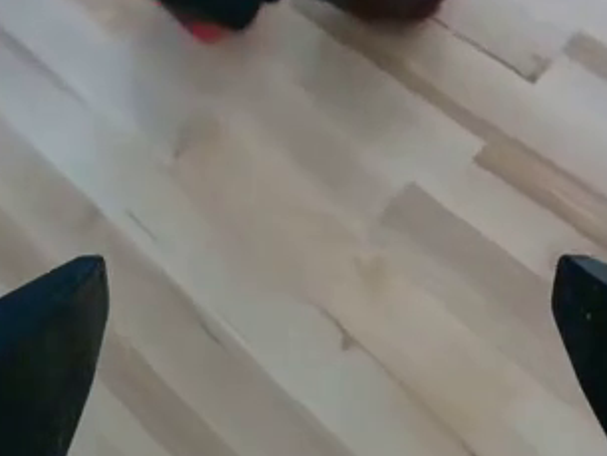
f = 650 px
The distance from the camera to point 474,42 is 38 cm.
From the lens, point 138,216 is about 40 cm away.
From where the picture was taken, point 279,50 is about 41 cm away.
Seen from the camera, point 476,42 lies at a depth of 38 cm.
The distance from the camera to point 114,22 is 44 cm.
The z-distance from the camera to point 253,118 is 40 cm.
